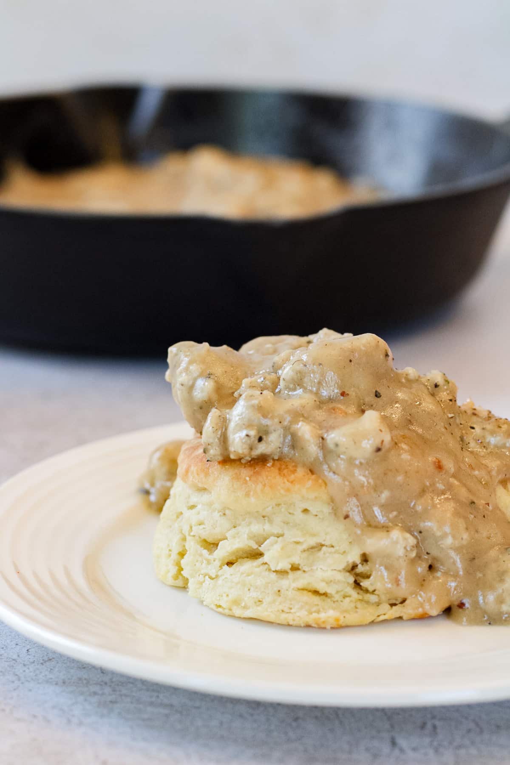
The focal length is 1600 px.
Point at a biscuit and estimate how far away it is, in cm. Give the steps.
Pixel: (268, 546)
Opposite edges: (170, 498), (426, 615)
Size in pixels = √((426 − 170)² + (615 − 498)²) = 281 px
Actual size ≈ 6.6 cm
Distance from the camera = focal length × actual size ÷ size in pixels = 1600 × 6.6 ÷ 281 = 37.6 cm
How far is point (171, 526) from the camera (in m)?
0.398
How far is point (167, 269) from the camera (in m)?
0.546
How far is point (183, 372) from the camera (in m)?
0.384
